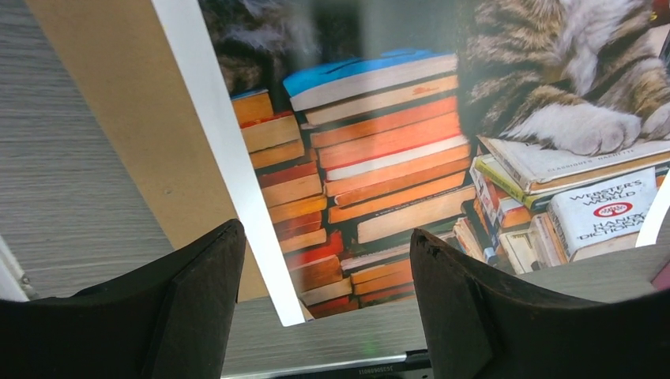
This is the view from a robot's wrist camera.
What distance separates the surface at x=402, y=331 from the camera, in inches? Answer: Roughly 11.8 inches from the viewpoint.
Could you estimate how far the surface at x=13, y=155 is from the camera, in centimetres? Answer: 16.5 centimetres.
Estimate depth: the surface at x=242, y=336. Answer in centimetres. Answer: Depth: 27.0 centimetres.
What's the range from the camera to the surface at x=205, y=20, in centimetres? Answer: Estimated at 14.3 centimetres.
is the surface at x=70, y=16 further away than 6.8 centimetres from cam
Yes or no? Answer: Yes
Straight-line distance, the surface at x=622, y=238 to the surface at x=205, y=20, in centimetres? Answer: Around 33.1 centimetres.
